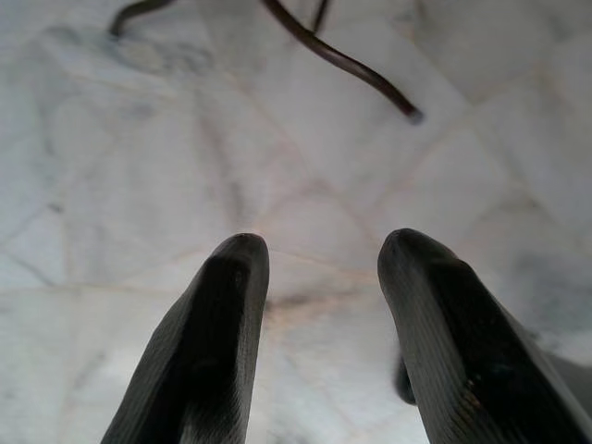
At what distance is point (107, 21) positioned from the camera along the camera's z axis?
2.847ft

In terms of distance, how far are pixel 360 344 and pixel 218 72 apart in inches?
25.02

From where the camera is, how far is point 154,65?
84.2cm

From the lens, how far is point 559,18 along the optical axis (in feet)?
2.69

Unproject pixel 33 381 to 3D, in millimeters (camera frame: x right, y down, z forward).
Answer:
(-546, 331, 769)

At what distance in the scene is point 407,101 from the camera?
0.75 meters

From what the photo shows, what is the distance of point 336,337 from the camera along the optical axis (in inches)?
25.94

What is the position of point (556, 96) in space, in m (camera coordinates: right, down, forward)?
(0.560, -0.271, 0.810)

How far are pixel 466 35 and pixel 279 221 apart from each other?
0.59m

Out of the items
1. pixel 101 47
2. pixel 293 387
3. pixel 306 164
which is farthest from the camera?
pixel 101 47

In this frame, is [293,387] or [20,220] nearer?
[293,387]

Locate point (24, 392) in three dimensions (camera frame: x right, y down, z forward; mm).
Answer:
(-564, 353, 768)

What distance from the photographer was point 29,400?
76.2 centimetres

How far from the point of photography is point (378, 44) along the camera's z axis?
0.81 metres

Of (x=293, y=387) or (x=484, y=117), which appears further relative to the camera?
(x=484, y=117)

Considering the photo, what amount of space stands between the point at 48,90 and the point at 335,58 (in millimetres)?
670

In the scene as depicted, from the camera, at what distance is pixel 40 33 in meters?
0.88

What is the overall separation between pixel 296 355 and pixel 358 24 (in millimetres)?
701

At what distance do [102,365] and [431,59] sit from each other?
0.94m

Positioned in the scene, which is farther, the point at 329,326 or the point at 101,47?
the point at 101,47

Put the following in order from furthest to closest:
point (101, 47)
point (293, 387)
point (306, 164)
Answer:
point (101, 47)
point (306, 164)
point (293, 387)

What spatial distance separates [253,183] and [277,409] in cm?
42.1

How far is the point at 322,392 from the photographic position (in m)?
0.65
